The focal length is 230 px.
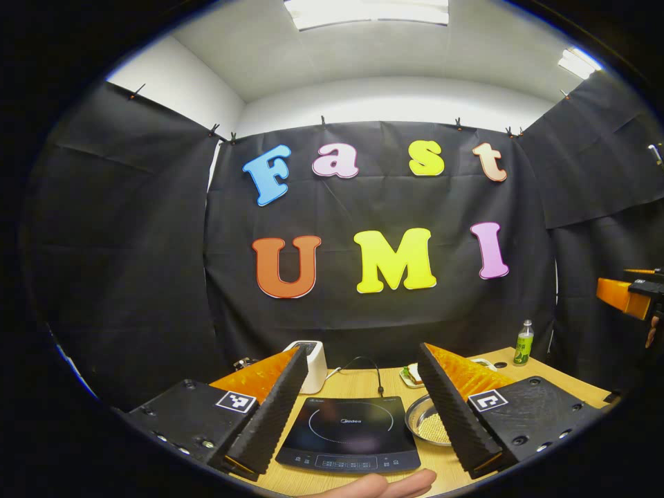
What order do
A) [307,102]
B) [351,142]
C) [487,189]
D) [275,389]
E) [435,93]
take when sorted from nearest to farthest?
[275,389] < [487,189] < [351,142] < [435,93] < [307,102]

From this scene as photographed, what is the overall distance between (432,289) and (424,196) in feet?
1.66

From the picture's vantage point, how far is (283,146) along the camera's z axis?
3.726ft

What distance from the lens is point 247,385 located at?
86mm

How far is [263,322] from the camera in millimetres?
935

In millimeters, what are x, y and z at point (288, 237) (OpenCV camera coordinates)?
(-207, -60, 1022)

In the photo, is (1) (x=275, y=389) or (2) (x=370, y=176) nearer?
(1) (x=275, y=389)

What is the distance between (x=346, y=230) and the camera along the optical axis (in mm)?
1000

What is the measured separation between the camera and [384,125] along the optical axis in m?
1.09

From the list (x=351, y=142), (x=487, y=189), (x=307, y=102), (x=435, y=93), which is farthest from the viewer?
(x=307, y=102)

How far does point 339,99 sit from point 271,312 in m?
1.98

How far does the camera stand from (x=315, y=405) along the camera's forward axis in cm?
47.7

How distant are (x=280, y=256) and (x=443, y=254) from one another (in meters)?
0.75

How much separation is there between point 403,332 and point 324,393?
17.84 inches

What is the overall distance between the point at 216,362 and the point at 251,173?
1.12m

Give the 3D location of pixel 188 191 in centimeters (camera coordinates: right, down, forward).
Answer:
(-77.0, -33.5, 95.1)

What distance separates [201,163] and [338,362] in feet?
4.55

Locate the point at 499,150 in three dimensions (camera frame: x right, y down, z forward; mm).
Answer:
(962, -690, 907)

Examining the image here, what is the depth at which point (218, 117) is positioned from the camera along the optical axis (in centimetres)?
162.4

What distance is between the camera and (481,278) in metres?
0.83

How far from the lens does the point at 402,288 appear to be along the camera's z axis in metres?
0.92

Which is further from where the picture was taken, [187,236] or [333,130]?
[333,130]

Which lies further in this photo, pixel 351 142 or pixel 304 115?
pixel 304 115
